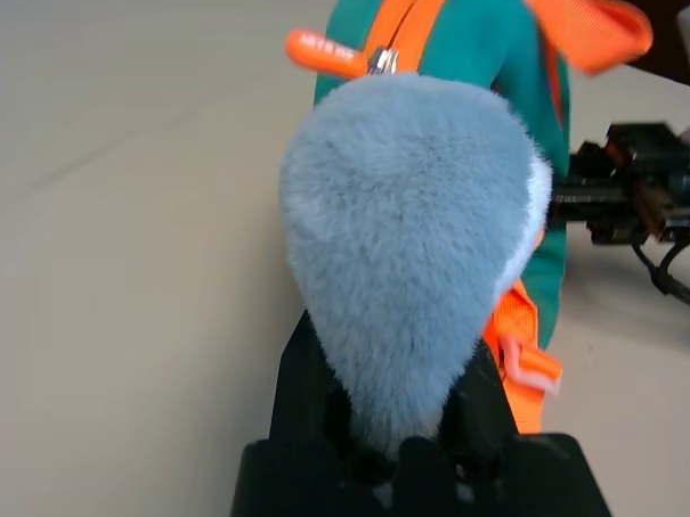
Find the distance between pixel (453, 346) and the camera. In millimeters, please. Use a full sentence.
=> The camera is separated from pixel (453, 346) by 73 millimeters.
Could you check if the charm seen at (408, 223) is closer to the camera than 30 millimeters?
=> no
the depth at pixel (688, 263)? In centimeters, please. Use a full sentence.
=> From the lens, pixel (688, 263) is about 40.2 centimeters away.
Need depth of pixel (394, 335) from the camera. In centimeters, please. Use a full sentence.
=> The depth of pixel (394, 335) is 7.3 centimeters.
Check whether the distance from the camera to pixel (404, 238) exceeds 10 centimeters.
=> no
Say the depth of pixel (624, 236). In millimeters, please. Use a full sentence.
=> From where the picture was taken, pixel (624, 236) is about 263 millimeters away.
